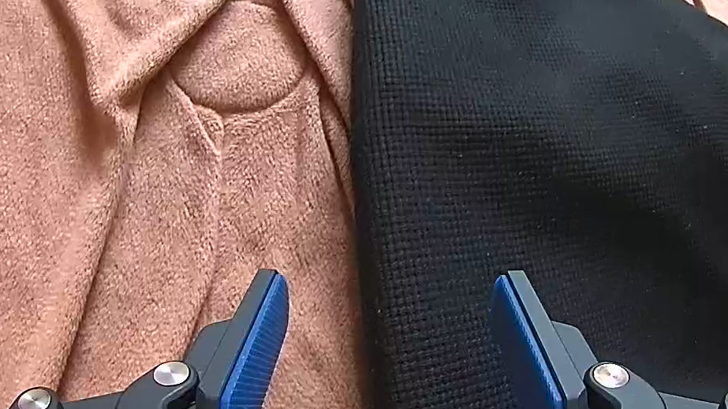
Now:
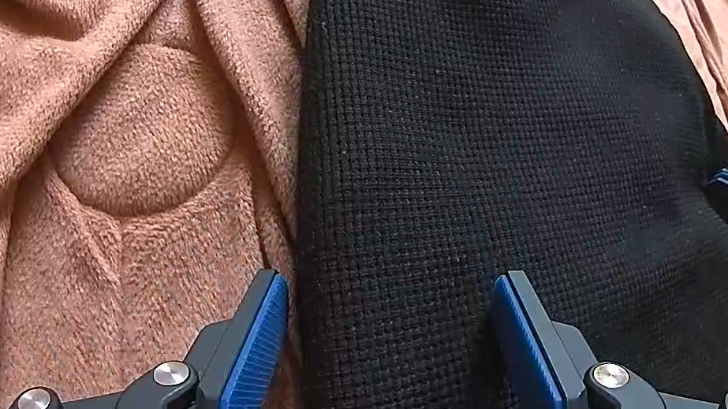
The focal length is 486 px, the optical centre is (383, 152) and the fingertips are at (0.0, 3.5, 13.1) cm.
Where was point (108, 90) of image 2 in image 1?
[213, 29]
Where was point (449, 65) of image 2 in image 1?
[470, 27]
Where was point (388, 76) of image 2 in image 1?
[418, 31]
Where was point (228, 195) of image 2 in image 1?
[302, 100]
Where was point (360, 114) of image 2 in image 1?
[395, 58]
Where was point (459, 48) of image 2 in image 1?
[477, 16]
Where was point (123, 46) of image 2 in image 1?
out of view
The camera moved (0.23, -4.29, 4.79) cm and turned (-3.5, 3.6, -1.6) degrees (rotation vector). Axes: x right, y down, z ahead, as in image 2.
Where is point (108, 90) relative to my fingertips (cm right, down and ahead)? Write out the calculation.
In image 1: (213, 29)
Lens distortion: significant, but it mostly cancels in the depth
Without the rotation = (213, 29) rotated by (3.5, -3.6, 1.6) degrees = (179, -12)
Parallax in y = -12 − 90 = -102 px
Pixels from centre = -12 − 152 = -164 px
Depth = (focal length × move down − pixels from centre × move ahead) / parallax = (486 × (-4.29) − (-164) × 4.79) / (-102) = (-2084.94 − (-785.56)) / (-102) = -1299.38 / (-102) = 12.7 cm
Right of the camera ≈ -8.2 cm
Down from the camera ≈ -1.8 cm
From the fingertips = (right, down, depth) − fingertips = (-8.2, -1.8, 12.7) − (0.0, 3.5, 13.1) = (-8.2, -5.3, -0.4) cm
If I closed now, would that point be between the fingertips? no
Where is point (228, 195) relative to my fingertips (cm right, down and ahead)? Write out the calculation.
In image 1: (302, 100)
Lens distortion: small
Without the rotation = (302, 100) rotated by (3.5, -3.6, 1.6) degrees = (271, 66)
Parallax in y = 66 − 195 = -129 px
Pixels from centre = 66 − 152 = -86 px
Depth = (focal length × move down − pixels from centre × move ahead) / parallax = (486 × (-4.29) − (-86) × 4.79) / (-129) = (-2084.94 − (-411.94)) / (-129) = -1673 / (-129) = 13.0 cm
Right of the camera ≈ -4.3 cm
Down from the camera ≈ 1.2 cm
From the fingertips = (right, down, depth) − fingertips = (-4.3, 1.2, 13.0) − (0.0, 3.5, 13.1) = (-4.3, -2.3, -0.1) cm
If I closed now, would that point be between the fingertips? no
